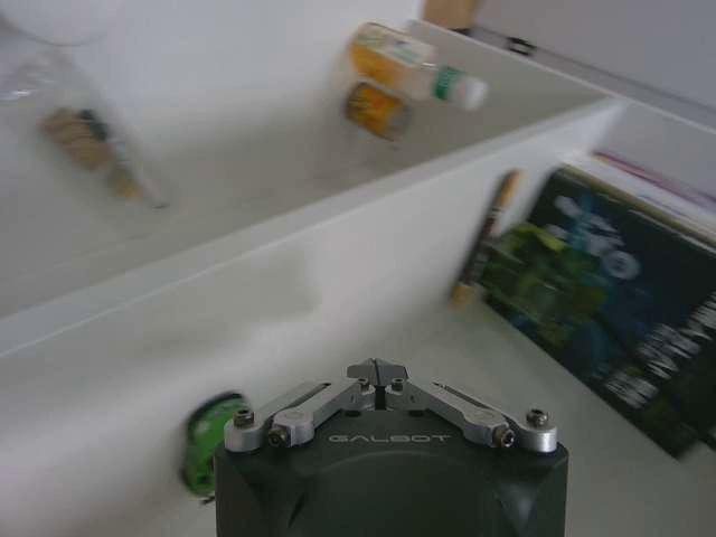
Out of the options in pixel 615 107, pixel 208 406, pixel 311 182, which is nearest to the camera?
pixel 208 406

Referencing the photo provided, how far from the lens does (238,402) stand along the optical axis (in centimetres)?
26.5

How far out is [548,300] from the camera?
40.4 centimetres

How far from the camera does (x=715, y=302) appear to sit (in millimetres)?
383

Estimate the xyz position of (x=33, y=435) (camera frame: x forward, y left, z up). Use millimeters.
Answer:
(179, 132, -68)

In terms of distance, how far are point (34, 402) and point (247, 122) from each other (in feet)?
1.570

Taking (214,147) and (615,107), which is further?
(214,147)

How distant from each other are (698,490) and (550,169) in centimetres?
33.9

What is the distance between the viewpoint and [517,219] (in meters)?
0.473

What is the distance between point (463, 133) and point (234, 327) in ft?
1.866

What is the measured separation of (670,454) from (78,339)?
1.709 feet

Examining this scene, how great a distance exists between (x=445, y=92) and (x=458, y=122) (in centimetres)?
13.8

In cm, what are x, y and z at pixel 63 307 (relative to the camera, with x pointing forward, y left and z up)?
(16.3, 10.9, -1.3)

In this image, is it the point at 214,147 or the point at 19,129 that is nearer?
the point at 19,129

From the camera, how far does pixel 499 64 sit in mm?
607

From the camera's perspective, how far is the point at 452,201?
1.092ft

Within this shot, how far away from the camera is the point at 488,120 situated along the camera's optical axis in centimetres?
64.9

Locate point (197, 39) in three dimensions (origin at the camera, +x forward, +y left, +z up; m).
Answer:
(0.474, 0.169, 0.253)

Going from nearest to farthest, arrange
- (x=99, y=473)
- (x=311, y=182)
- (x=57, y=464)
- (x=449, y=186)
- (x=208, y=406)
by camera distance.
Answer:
(x=57, y=464)
(x=99, y=473)
(x=208, y=406)
(x=449, y=186)
(x=311, y=182)

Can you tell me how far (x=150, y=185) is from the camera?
0.519 metres

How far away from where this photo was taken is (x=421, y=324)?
0.449 m

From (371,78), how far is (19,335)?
0.613m

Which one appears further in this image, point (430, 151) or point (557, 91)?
point (430, 151)
